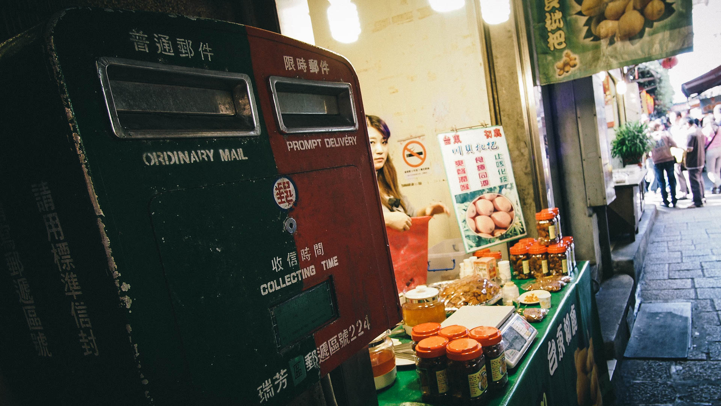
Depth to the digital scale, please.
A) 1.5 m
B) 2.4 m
A) 1.5 m
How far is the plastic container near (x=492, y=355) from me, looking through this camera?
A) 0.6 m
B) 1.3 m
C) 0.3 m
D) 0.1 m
B) 1.3 m
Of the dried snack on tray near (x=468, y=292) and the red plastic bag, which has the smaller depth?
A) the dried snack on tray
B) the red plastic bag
A) the dried snack on tray
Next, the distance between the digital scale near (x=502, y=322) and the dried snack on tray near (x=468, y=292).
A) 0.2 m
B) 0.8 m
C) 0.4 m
C) 0.4 m
